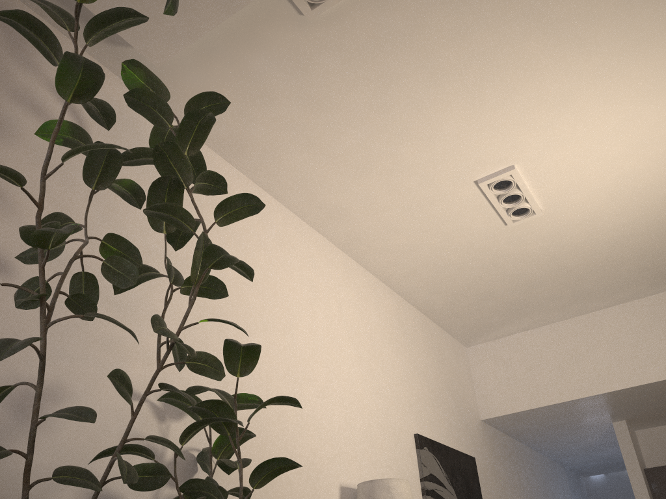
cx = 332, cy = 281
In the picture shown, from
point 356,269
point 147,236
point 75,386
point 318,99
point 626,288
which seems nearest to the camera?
point 75,386

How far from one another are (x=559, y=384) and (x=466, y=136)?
3.27 metres

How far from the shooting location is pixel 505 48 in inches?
116

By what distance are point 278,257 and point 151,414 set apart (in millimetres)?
1510

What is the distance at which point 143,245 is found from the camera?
2715 mm

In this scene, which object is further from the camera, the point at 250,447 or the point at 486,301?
the point at 486,301

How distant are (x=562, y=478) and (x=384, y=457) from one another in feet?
17.6

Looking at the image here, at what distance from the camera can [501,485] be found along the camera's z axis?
19.4 feet

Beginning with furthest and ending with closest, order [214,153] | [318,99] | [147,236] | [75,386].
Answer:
[214,153], [318,99], [147,236], [75,386]

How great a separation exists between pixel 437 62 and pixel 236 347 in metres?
1.91

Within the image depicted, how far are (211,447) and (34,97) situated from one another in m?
1.67

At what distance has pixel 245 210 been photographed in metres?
2.10

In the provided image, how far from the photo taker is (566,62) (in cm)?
305

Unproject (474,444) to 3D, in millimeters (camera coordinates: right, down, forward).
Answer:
(1385, 1597, 5640)

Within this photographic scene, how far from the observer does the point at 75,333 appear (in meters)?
2.25

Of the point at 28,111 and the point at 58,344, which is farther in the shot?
the point at 28,111

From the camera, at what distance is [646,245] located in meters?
4.74

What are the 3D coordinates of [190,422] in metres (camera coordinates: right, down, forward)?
(-0.64, 0.64, 2.61)

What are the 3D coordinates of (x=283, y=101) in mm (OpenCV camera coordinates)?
(-269, -989, 3160)

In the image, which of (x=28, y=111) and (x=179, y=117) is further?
(x=179, y=117)

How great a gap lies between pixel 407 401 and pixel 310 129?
7.79 ft

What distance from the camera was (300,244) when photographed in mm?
3993

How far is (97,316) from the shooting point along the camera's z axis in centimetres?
144
